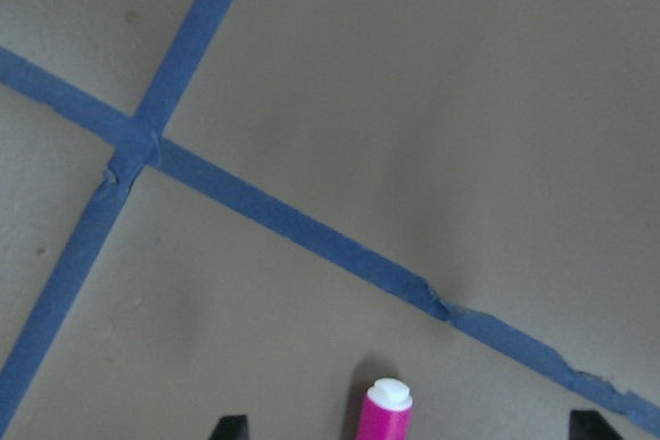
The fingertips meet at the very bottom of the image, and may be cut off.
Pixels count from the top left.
Please estimate the fingertips' distance from the pink pen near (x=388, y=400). Give it in cm. About 1.7 centimetres straight-line.
